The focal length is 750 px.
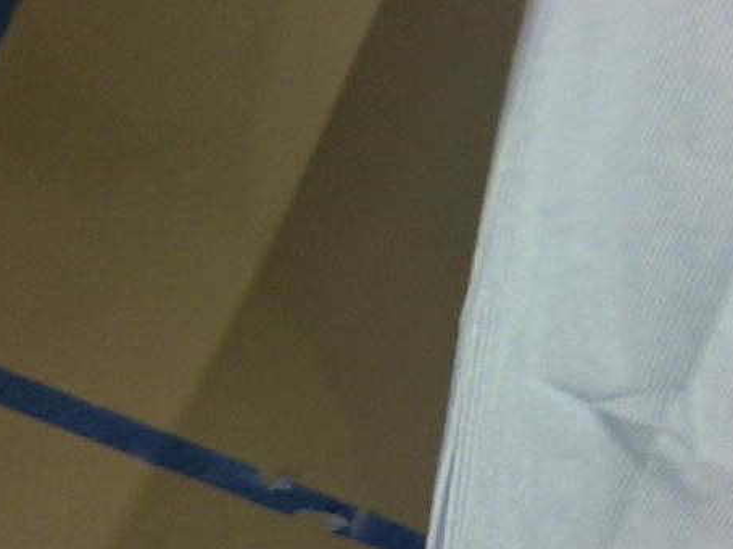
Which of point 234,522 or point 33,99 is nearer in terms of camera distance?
point 33,99

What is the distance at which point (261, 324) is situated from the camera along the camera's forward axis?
0.689ft

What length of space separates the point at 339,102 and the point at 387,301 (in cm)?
5.8

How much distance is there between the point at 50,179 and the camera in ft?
0.642

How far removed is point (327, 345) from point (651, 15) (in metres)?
0.137

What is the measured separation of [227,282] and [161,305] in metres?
0.019

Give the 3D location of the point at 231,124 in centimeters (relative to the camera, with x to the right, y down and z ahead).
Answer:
(-3.6, -4.0, 20.1)

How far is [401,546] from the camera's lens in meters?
0.232

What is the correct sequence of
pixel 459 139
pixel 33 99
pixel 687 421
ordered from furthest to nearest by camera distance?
1. pixel 687 421
2. pixel 459 139
3. pixel 33 99

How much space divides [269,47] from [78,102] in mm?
52

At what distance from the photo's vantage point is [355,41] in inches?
8.07

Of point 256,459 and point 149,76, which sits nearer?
point 149,76

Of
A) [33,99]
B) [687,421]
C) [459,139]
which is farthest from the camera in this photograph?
[687,421]

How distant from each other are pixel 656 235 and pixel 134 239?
0.155 meters

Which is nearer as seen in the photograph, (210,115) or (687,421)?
(210,115)

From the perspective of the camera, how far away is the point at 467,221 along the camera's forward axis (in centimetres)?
21.9

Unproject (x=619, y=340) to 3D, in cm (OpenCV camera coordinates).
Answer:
(7.9, 2.1, 23.4)

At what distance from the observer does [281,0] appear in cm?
20.0

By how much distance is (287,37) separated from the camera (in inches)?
7.92

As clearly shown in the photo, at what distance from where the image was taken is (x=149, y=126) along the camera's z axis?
198mm

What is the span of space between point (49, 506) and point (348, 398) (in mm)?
88

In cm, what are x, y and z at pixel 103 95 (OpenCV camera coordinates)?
(-6.8, -4.7, 19.5)

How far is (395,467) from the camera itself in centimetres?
22.7
